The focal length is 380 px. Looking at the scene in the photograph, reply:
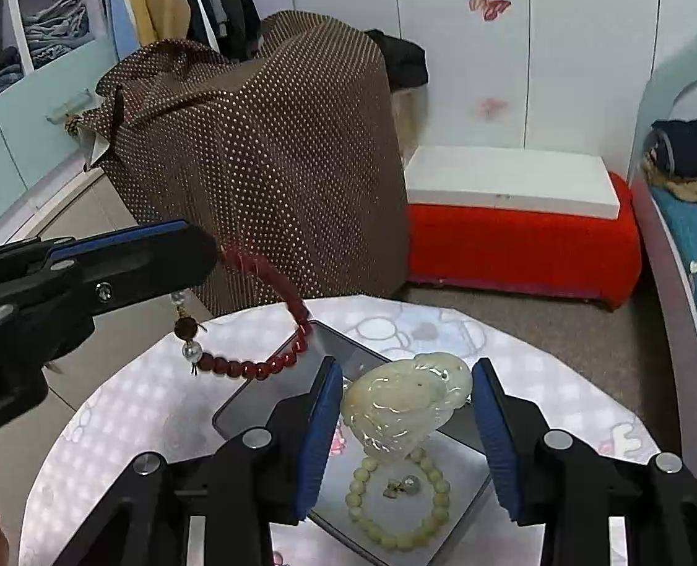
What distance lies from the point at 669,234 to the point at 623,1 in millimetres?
681

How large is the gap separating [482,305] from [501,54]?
79.6 centimetres

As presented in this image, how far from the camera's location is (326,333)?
0.234m

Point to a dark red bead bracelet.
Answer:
[273,364]

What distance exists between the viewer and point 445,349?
0.280 meters

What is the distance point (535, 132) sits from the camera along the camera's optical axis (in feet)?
3.451

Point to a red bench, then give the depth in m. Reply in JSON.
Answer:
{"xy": [523, 240], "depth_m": 0.961}

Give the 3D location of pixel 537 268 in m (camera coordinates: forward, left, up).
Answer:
(1.004, -0.541, 0.041)

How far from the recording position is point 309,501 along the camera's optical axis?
0.076 meters

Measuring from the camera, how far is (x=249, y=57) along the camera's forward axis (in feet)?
3.341

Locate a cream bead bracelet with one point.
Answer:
(399, 500)

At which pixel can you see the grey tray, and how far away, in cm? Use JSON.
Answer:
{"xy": [405, 565], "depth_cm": 12.9}

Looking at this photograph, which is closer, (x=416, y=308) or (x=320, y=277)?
(x=416, y=308)

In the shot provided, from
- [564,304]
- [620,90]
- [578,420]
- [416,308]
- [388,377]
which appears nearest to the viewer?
[388,377]

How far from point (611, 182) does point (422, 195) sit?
2.032 ft

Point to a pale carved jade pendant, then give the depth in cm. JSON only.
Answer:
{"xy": [405, 401], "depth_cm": 11.3}

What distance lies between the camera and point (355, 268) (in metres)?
0.834

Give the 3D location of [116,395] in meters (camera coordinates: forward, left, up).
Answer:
(0.317, 0.235, -0.111)

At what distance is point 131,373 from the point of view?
334 mm

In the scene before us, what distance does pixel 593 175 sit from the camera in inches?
36.19

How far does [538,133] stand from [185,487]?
1.279 metres

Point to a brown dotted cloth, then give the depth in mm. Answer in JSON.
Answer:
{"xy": [257, 148], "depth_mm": 553}

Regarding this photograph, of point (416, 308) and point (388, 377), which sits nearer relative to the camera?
point (388, 377)
